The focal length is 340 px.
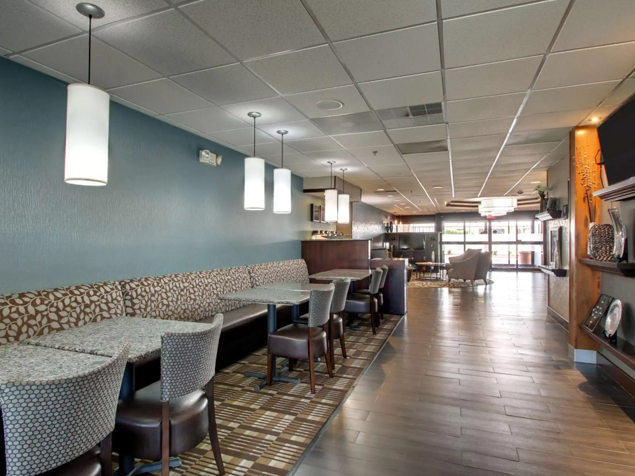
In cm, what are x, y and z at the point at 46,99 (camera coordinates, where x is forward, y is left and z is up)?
(283, 217, 111)

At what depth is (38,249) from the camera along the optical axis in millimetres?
2779

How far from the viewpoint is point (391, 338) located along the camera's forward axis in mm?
4745

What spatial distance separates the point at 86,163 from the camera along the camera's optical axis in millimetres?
2122

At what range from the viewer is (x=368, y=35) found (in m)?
2.16

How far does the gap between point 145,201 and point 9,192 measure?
118 centimetres

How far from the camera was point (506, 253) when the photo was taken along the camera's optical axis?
48.8 feet

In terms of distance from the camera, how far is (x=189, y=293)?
392 centimetres

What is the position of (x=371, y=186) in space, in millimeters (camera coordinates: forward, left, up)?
(8078, -1311, 1247)

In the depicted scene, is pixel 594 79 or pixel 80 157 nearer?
pixel 80 157

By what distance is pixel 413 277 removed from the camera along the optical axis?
1254 cm

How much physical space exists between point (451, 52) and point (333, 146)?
259cm

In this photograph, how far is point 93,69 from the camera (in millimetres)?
2674

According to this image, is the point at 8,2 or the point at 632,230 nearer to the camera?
the point at 8,2

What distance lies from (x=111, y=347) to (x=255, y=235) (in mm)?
3711

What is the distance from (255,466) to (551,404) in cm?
242

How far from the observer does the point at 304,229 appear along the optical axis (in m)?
7.24

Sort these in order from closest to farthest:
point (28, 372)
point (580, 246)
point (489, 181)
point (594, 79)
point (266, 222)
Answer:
1. point (28, 372)
2. point (594, 79)
3. point (580, 246)
4. point (266, 222)
5. point (489, 181)

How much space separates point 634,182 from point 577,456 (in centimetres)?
206

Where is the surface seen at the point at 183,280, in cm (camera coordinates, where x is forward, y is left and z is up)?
(393, 151, -49)

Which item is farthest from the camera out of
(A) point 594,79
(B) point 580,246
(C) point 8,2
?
(B) point 580,246

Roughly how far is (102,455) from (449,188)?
8.48 meters

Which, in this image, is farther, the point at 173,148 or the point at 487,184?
the point at 487,184
